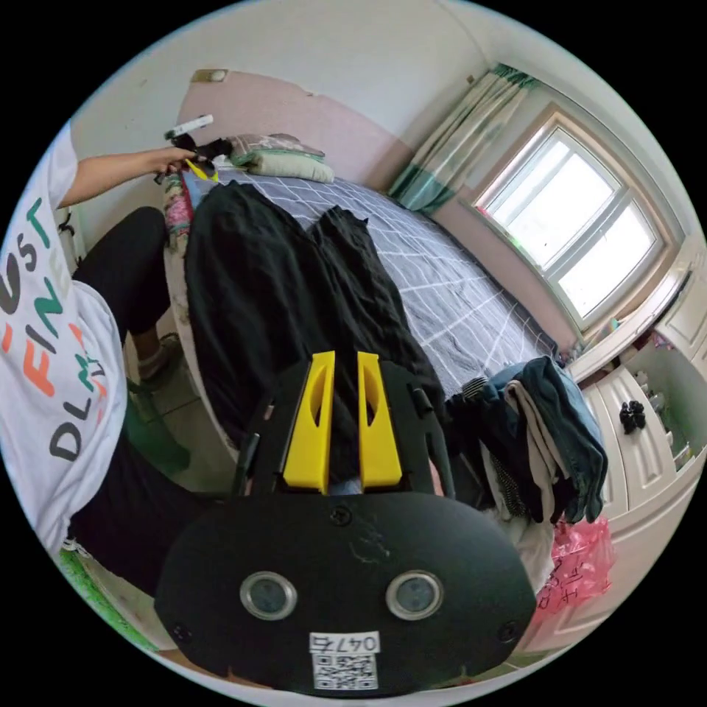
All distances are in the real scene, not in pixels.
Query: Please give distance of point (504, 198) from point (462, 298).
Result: 61.4 inches
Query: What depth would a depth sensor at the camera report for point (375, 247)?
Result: 27.7 inches
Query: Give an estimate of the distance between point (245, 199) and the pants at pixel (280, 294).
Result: 17.5 inches
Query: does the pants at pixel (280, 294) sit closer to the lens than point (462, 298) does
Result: yes
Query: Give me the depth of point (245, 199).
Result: 18.3 inches
